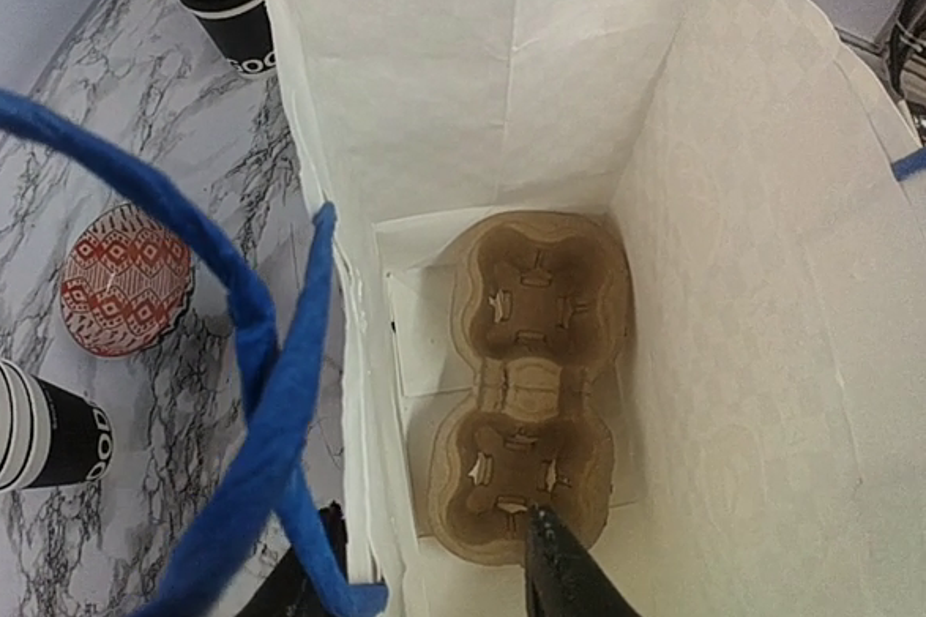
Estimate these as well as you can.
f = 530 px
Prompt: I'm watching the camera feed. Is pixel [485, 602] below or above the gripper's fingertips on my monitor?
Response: below

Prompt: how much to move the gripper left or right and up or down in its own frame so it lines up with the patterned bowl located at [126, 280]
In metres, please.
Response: 0.247 m to the left, 0.090 m down

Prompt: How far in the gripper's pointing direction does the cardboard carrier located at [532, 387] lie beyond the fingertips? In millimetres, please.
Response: 156 mm

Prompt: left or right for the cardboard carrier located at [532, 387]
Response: right

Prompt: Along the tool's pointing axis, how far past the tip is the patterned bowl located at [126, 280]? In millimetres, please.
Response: 276 mm

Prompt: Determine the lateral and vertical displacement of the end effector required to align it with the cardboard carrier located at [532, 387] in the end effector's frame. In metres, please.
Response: 0.052 m to the right, 0.089 m down

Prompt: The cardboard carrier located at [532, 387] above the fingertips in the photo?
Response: yes

